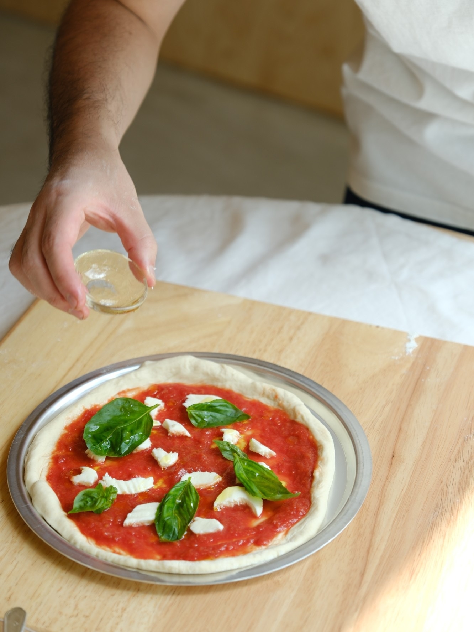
(1) Guess the length of the mozzarella piece seen at (128, 484). A rough figure will do.
Solution: My estimate is 44 mm.
(2) Does the width of the small glass cup seen at (111, 281) exceed 100 mm? Write 1 for yes and 0 for no.
Solution: 0
(3) What's the biggest dimension of the uncooked pizza seen at (184, 469)? A rough figure will do.
Solution: close to 265 mm
(4) What's the range from the camera to the mozzarella piece seen at (128, 484)? A rough figure will do.
Solution: About 857 mm.
(5) How far apart, point to point, are the small glass cup seen at (111, 281) and the mozzarella piece seen at (128, 484)? A rough figure will do.
Solution: ~211 mm
